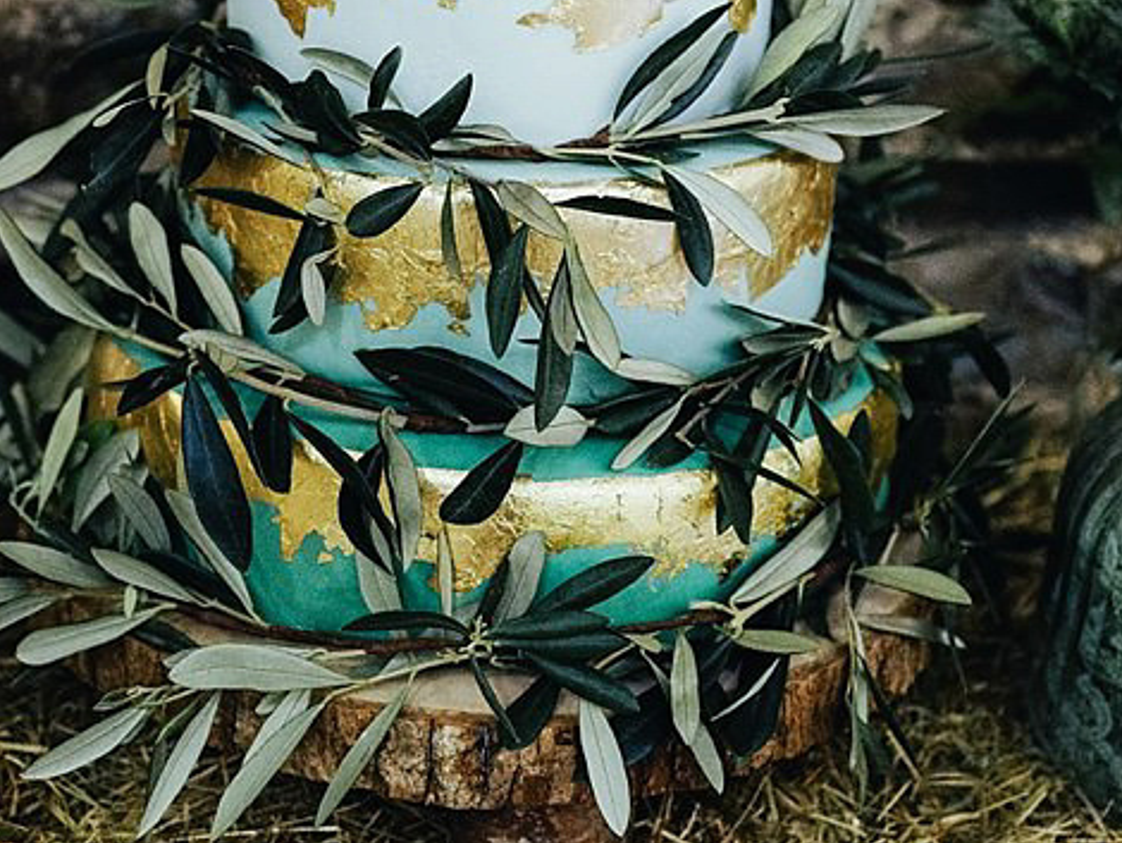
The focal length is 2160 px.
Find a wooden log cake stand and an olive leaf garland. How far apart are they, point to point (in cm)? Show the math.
Wooden log cake stand: pixel (543, 777), depth ~ 67.9 cm
Olive leaf garland: pixel (533, 275), depth ~ 67.7 cm
Gap across the image ~ 15.8 cm
Depth gap = 67.9 - 67.7 = 0.2 cm
Distance = sqrt(gap across the image**2 + depth gap**2) = sqrt(15.8**2 + 0.2**2) = 15.8 cm
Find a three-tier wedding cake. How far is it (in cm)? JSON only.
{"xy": [531, 120], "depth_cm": 68.4}
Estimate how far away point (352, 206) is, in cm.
67.1
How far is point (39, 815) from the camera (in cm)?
73.9
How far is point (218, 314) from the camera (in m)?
0.701
